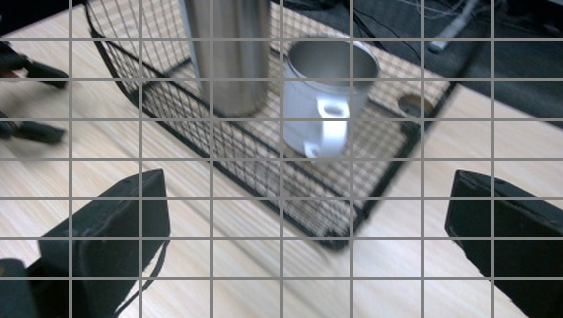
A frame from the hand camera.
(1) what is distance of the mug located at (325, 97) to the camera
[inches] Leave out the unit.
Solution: 9.6
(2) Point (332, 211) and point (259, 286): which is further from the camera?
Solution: point (332, 211)
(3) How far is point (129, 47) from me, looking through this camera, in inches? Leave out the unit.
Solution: 17.2
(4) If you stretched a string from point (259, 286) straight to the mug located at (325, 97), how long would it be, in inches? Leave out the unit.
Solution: 6.9
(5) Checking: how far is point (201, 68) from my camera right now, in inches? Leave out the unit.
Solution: 11.9
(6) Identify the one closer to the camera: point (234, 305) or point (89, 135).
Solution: point (234, 305)
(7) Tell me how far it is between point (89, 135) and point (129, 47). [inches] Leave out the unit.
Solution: 6.8
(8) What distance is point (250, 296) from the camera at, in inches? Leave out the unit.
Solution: 9.9
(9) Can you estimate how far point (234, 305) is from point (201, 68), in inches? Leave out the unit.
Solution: 9.2
